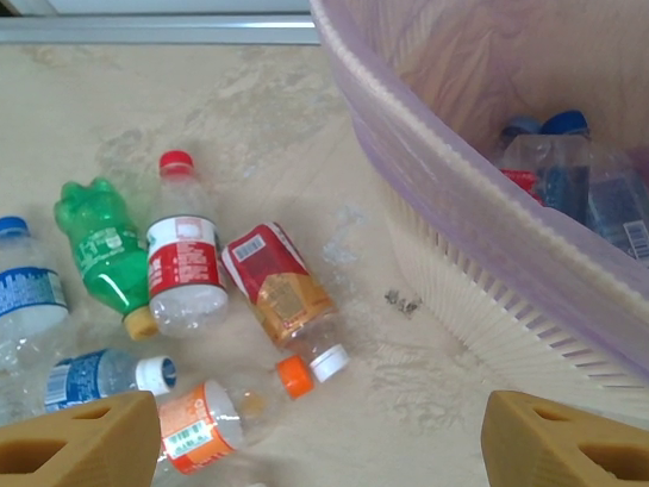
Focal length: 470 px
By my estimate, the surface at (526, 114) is 39 centimeters from the camera.
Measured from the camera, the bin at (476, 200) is 11 centimeters away.
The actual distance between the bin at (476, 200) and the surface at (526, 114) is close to 33 centimeters.
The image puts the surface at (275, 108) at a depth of 49 centimeters.
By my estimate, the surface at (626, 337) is 12 centimeters from the camera.
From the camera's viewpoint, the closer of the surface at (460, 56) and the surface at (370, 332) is the surface at (460, 56).
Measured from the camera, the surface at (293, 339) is 36 centimeters away.
